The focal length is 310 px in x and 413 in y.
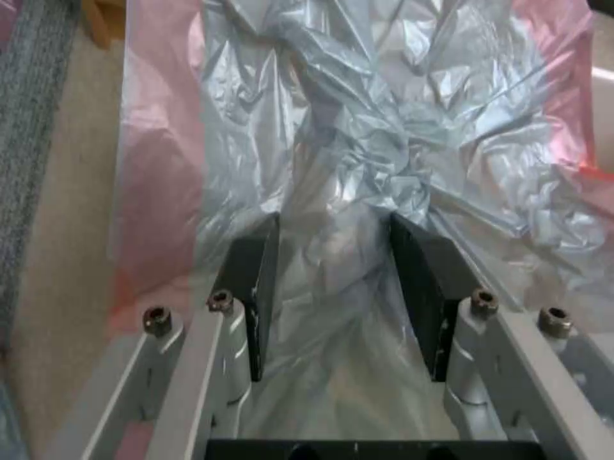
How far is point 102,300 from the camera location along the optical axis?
33.6 cm

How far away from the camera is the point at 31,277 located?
12.87 inches

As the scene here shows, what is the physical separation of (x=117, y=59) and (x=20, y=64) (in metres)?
0.106

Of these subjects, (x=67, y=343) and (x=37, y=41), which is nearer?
(x=67, y=343)

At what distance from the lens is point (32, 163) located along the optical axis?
0.355 metres

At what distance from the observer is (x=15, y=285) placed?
0.322 metres

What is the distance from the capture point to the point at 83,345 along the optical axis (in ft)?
1.050

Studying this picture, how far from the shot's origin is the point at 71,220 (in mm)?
350

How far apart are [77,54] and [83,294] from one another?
23.9cm

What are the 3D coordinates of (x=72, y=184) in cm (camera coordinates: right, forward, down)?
(-27.3, 35.9, -4.2)

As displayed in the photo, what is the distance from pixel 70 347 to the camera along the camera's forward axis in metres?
0.317

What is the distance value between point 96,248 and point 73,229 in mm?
31

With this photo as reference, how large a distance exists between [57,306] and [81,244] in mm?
54

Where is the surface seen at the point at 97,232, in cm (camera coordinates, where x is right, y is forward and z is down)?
(-24.0, 35.3, 0.1)

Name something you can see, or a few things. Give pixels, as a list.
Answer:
- bag [384, 114]

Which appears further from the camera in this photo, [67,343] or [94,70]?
[94,70]

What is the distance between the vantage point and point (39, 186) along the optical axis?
0.351m
